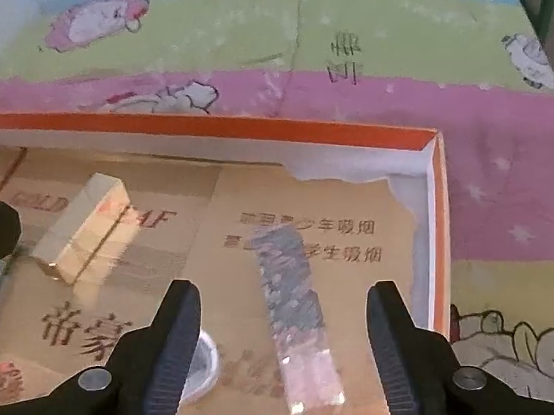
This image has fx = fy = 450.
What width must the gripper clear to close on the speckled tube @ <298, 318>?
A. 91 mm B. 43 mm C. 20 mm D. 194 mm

C. 20 mm

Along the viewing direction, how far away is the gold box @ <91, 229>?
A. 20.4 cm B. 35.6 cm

A. 20.4 cm

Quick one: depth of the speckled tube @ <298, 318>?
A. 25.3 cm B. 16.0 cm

B. 16.0 cm

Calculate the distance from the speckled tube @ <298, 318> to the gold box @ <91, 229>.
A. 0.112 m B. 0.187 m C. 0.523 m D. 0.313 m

A. 0.112 m

